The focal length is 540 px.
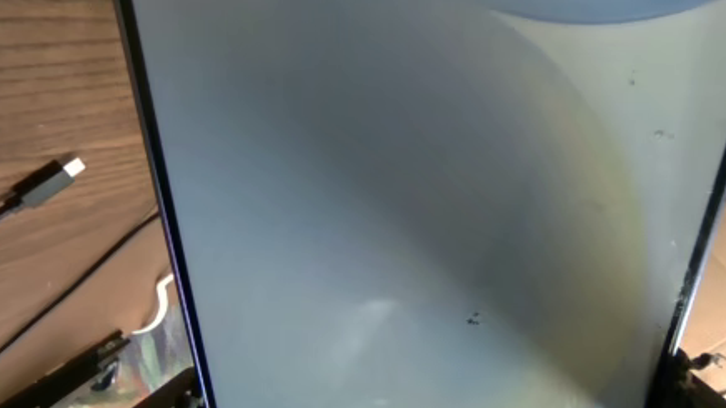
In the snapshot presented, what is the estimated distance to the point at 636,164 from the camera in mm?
65

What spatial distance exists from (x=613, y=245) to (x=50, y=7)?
0.572 feet

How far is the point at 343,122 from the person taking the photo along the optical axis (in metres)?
0.07

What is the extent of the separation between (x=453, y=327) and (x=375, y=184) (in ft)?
0.08

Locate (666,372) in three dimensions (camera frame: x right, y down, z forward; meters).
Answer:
(0.047, 0.026, 0.079)

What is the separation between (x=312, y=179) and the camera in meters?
0.07

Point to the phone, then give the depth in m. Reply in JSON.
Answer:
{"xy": [442, 204], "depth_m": 0.069}

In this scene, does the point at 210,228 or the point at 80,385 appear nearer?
the point at 210,228

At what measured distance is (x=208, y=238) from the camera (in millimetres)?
73

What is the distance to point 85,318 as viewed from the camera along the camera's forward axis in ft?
1.60

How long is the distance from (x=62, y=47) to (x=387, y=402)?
0.17 metres

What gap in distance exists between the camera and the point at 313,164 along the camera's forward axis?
0.221 feet

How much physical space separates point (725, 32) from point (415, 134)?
0.120ft

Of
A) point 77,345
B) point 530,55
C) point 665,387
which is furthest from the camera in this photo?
point 77,345

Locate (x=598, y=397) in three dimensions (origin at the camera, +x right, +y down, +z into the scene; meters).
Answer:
(0.037, 0.030, 0.082)

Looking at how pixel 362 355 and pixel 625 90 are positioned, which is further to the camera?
pixel 362 355

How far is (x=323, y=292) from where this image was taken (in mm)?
76

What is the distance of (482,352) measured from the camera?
0.08m
